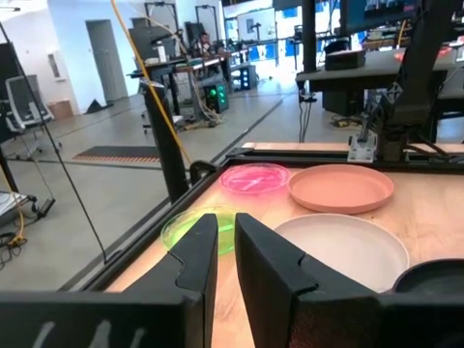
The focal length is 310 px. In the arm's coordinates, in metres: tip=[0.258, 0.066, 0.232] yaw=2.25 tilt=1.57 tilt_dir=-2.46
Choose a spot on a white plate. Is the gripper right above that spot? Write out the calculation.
White plate: at (343, 240)
Where the gripper would land: below the picture
Offset right in the picture: about 0.177 m
Offset up in the picture: about 0.317 m
Picture right, in the arm's axes = (cos(yaw), sin(yaw)) = (cos(2.25), sin(2.25)) = (-0.628, 0.778)
Picture up, in the arm's axes = (-sin(yaw), cos(yaw)) = (-0.778, -0.628)
Move = offset right * picture right + offset up * picture up = 0.177 * (-0.628, 0.778) + 0.317 * (-0.778, -0.628) = (-0.358, -0.061) m
Goal = tip + move = (0.258, 0.066) + (-0.358, -0.061) = (-0.100, 0.005) m
Length of the move = sqrt((-0.358)^2 + (-0.061)^2) = 0.363 m
Lined up (within 0.02 m)? 0.363 >= 0.02, so no
